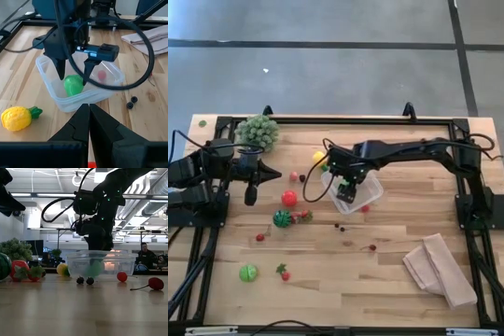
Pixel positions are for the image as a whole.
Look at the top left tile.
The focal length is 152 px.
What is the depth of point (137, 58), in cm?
50.6
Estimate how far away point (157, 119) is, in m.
0.330
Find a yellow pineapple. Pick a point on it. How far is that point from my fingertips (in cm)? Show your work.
Where the fingertips would meet: at (91, 112), depth ≈ 11.0 cm
Yellow pineapple: at (18, 118), depth ≈ 29.0 cm
Forward = object depth - fingertip depth = 29.0 - 11.0 = 18.0 cm
Right of the fingertips ≈ -12.4 cm
Down from the fingertips ≈ 4.4 cm
Straight-line distance = sqrt(forward^2 + right^2 + down^2) = sqrt(18.0^2 + (-12.4)^2 + 4.4^2) = 22.3 cm
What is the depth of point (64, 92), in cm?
39.0
